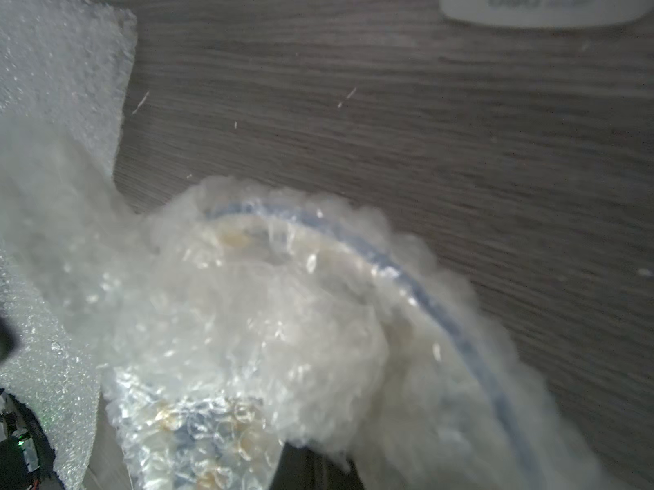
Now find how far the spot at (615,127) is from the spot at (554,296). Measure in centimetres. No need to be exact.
around 4cm
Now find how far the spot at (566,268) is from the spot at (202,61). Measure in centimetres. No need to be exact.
around 17cm
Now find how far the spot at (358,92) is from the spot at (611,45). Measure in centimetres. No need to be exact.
around 7cm
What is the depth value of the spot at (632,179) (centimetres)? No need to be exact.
around 7cm
